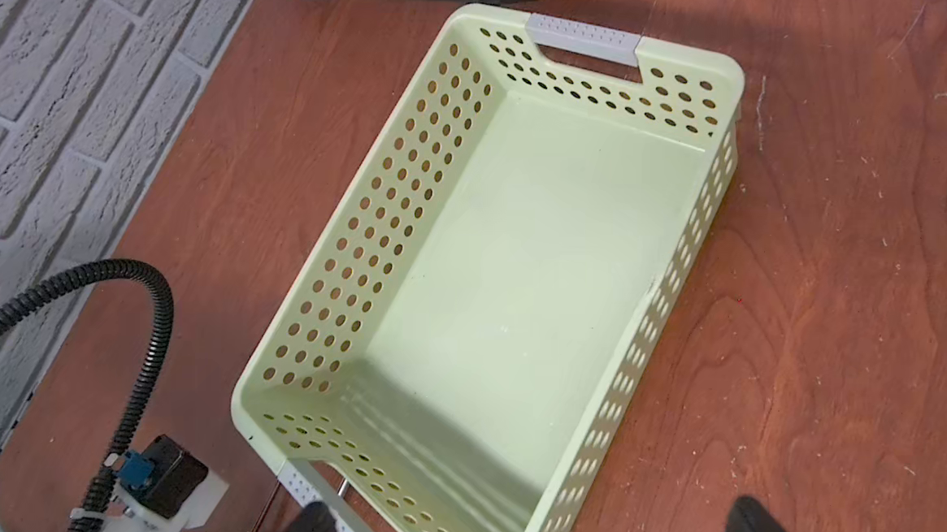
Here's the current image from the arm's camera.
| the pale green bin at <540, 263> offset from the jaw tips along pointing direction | 263 millimeters |
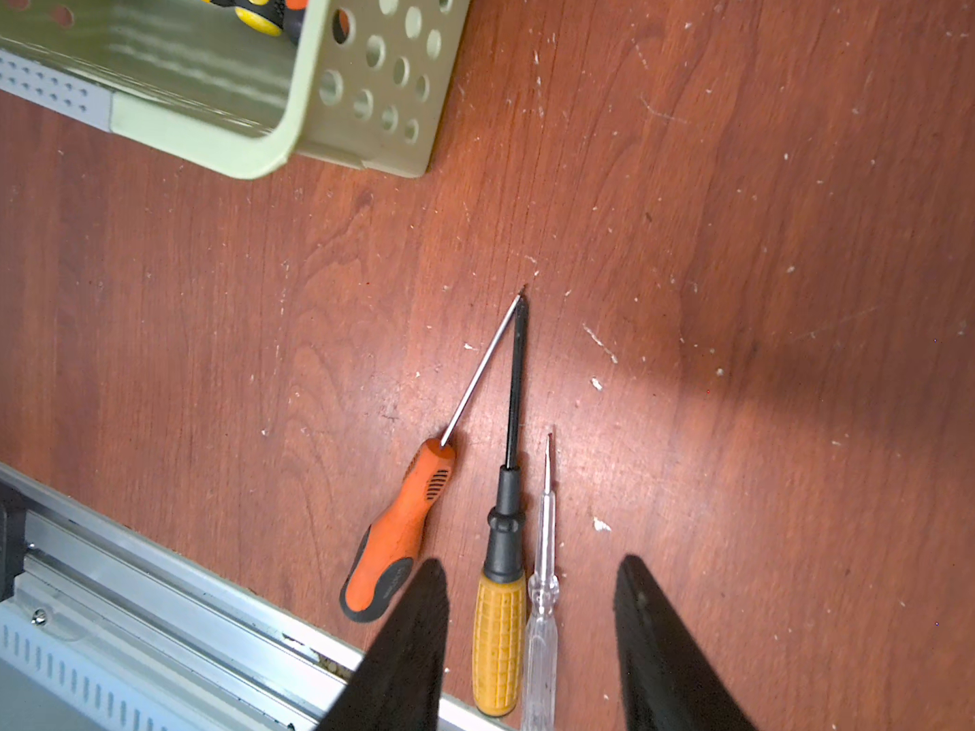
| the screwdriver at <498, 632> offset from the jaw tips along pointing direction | 53 millimeters |
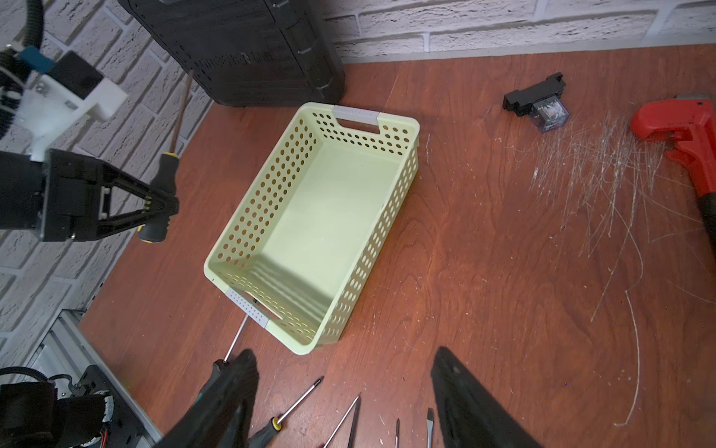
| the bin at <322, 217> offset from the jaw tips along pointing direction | 316 millimeters |
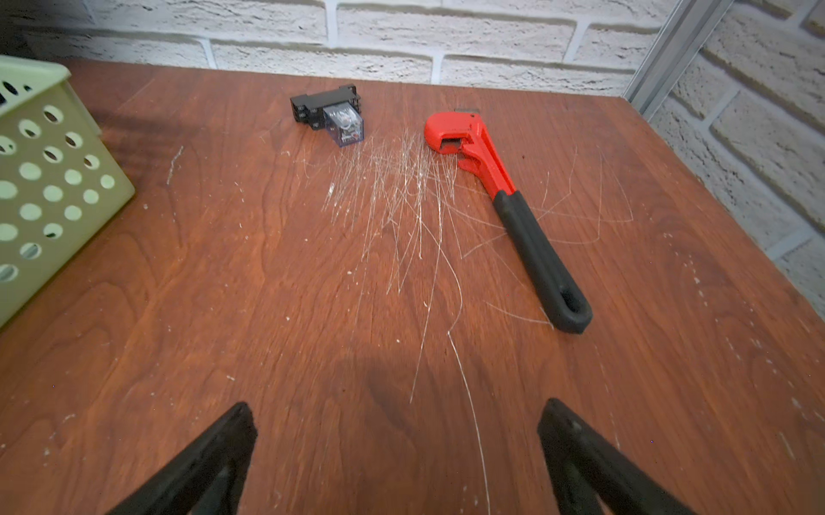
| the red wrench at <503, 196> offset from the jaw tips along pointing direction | 159 millimeters |
